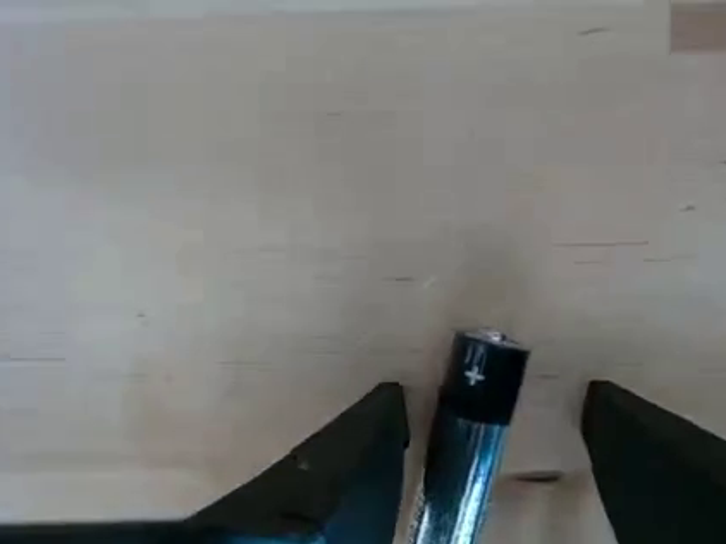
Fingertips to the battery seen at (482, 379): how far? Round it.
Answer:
Around 1 centimetre
